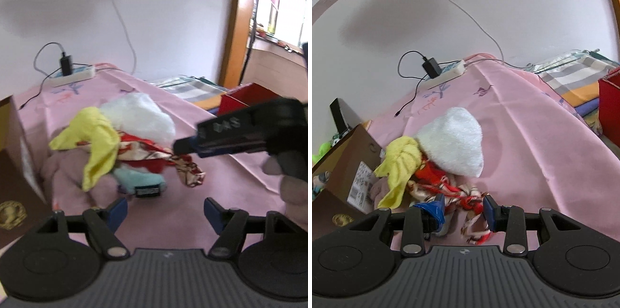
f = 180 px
Straight-line distance, the pink plush at pixel (69,175) to the red patterned cloth at pixel (145,151): 0.10 metres.
Between the yellow cloth at pixel (95,142) and the spot at (256,167), the distance is 0.24 metres.
Looking through the camera, the pink plush at pixel (69,175) is about 0.20 metres away.
The red patterned cloth at pixel (145,151) lies at roughly 0.21 metres from the camera.
